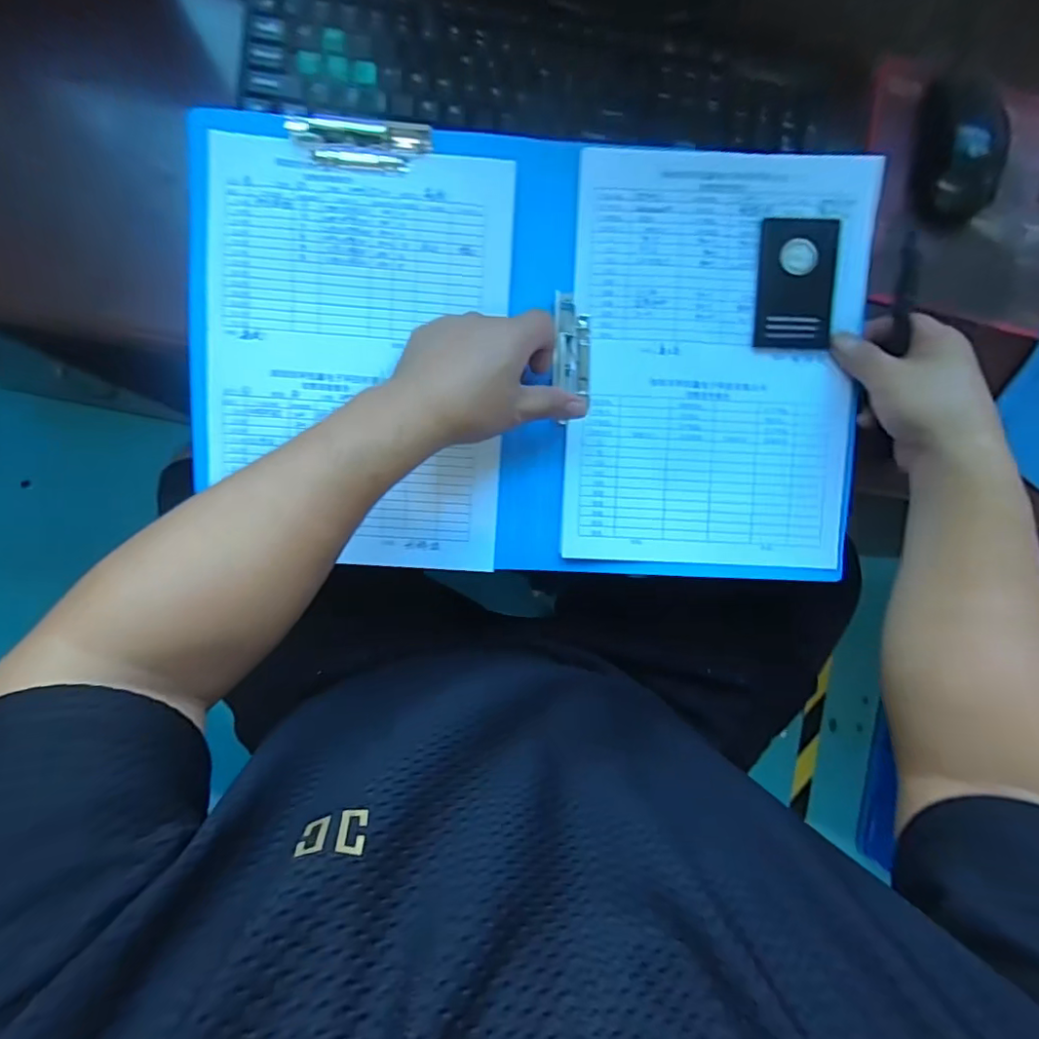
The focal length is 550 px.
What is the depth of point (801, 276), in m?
0.398
